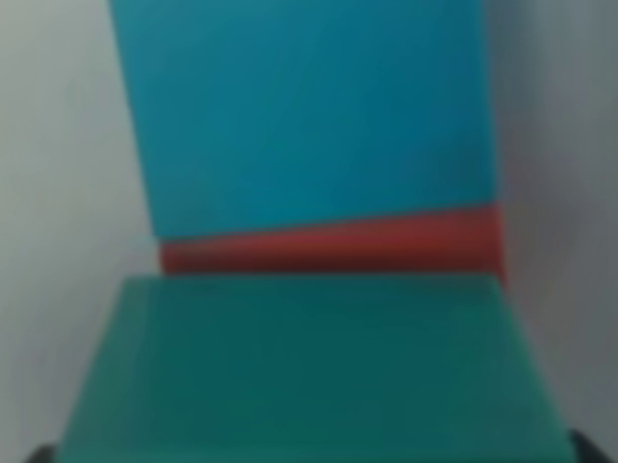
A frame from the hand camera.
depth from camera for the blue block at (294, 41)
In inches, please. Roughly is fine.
roughly 6 inches
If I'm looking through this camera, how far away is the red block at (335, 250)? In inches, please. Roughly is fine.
roughly 6 inches
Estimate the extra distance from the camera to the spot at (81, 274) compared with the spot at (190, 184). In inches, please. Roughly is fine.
roughly 1 inch
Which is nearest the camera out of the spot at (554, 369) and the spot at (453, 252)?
the spot at (453, 252)
